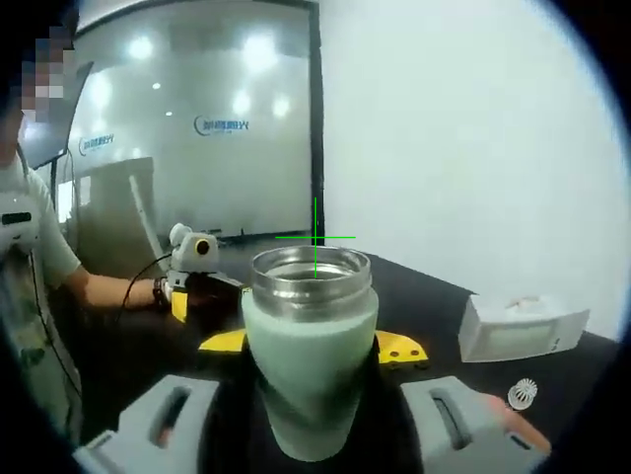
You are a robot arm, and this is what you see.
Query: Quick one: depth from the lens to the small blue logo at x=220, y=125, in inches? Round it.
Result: 28 in.
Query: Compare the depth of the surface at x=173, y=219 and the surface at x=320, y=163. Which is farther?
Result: The surface at x=320, y=163.
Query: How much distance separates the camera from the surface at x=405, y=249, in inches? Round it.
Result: 22 in.
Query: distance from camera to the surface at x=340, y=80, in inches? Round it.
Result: 28 in.
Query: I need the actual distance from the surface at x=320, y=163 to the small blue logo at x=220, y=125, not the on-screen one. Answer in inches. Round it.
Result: 19 in.
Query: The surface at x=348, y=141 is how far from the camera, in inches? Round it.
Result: 29 in.
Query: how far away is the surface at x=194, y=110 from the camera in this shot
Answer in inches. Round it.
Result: 26 in.
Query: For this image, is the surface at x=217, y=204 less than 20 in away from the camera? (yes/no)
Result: No.
